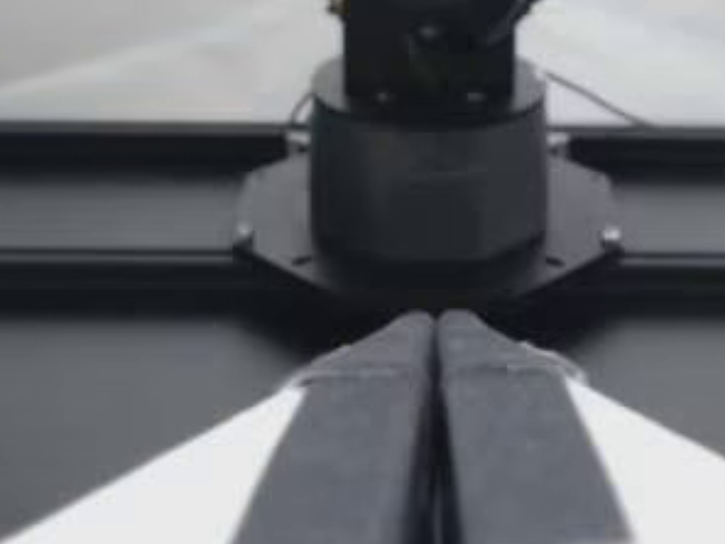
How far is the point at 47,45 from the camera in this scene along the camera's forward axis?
1.020 metres

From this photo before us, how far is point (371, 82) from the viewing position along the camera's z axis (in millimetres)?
722

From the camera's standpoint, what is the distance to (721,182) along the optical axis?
90.9cm

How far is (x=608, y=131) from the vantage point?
3.109ft

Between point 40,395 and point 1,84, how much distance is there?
1.204ft

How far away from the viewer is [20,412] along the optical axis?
710 mm

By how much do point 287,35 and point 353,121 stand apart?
1.017 ft

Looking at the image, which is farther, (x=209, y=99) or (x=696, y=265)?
(x=209, y=99)

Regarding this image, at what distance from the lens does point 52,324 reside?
78.0 cm

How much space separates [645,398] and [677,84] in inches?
14.32

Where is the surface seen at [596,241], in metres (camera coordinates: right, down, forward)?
(0.118, -0.016, 0.786)

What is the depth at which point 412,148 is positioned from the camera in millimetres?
720

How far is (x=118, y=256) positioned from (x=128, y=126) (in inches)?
7.06

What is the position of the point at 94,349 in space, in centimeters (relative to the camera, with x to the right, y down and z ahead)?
(-12.8, 3.7, 75.6)

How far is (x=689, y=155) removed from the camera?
933 millimetres

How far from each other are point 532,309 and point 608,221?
0.243 ft

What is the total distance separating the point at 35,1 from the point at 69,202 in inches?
6.57

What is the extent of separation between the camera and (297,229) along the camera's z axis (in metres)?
0.808

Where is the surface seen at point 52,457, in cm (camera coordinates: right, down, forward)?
(-13.2, 7.9, 67.7)

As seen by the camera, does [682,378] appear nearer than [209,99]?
Yes
